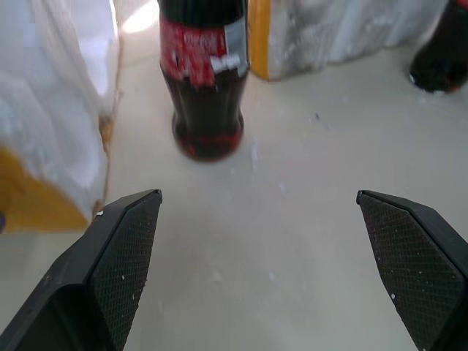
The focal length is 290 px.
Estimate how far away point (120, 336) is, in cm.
6.7
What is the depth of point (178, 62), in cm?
16.7
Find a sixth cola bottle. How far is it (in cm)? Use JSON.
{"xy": [203, 32], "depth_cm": 15.2}
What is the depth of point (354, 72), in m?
0.305
